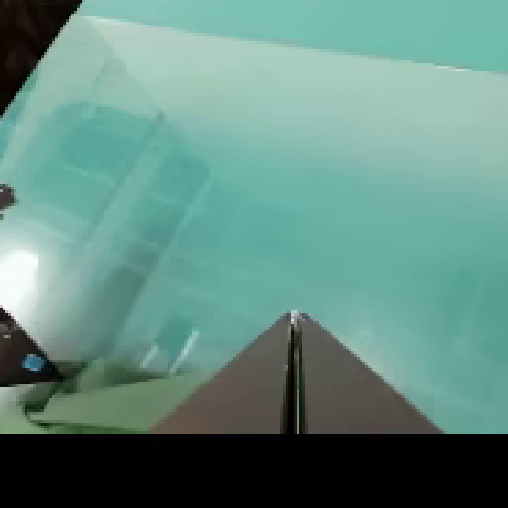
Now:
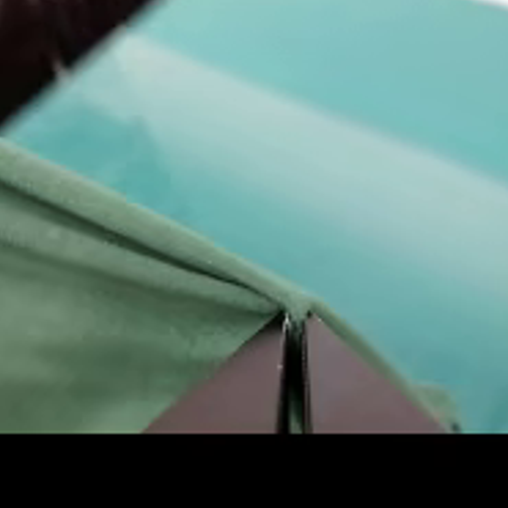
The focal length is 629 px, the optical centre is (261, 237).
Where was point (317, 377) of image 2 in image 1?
on the gripper
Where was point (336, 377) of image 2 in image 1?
on the gripper
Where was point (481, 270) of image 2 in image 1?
[466, 169]
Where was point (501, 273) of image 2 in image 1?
[486, 168]
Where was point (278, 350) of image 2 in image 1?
on the gripper
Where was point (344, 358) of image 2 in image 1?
on the gripper
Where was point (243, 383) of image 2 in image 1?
on the gripper
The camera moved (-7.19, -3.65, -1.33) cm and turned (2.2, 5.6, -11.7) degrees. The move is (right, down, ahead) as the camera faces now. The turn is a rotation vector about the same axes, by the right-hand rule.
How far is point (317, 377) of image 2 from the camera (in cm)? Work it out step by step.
Same point in image 1: it moves with the camera, so can't triangulate
Estimated depth ≈ 12.5 cm
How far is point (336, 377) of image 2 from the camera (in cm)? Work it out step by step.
Same point in image 1: it moves with the camera, so can't triangulate
Estimated depth ≈ 12.3 cm
